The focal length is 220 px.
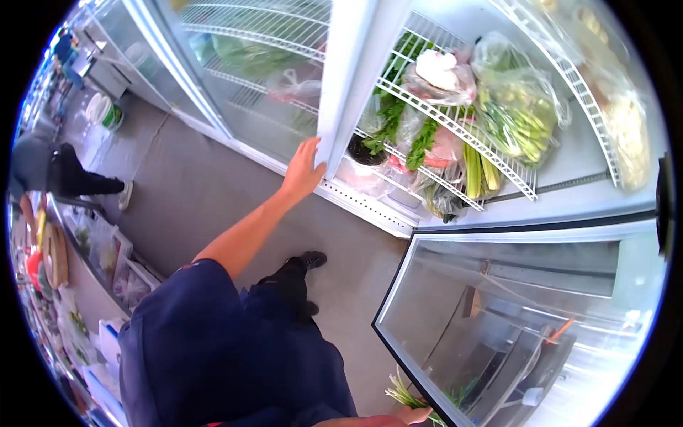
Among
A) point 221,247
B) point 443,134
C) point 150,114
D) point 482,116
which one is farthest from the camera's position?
point 150,114

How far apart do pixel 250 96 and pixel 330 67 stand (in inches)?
25.90

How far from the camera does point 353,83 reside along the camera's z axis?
359 mm

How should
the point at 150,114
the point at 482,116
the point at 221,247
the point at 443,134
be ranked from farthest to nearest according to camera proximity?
the point at 150,114, the point at 443,134, the point at 482,116, the point at 221,247

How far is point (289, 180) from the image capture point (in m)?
0.438

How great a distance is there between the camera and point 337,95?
394 mm

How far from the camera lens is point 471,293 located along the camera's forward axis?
1435 mm

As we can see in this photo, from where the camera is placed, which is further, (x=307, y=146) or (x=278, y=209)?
(x=307, y=146)

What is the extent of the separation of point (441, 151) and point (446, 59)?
27.3 cm

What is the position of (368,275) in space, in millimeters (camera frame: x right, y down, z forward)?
(198, 474, 1477)

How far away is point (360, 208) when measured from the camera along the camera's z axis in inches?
47.03

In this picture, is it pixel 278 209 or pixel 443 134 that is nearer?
pixel 278 209

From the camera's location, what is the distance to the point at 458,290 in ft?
4.525

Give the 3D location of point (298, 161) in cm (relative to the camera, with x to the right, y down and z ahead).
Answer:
(-8.7, -9.7, 45.0)

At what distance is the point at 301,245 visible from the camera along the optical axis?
137.8 cm

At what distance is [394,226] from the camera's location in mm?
1208

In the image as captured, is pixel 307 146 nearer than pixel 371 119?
Yes

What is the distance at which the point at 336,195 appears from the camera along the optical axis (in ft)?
3.821

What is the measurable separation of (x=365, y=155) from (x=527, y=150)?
22.26 inches

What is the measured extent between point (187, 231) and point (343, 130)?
5.684ft

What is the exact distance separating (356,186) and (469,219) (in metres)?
0.491

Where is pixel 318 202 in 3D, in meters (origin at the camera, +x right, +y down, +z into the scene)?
(-0.133, -0.032, 1.375)

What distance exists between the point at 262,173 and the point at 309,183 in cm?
107.7
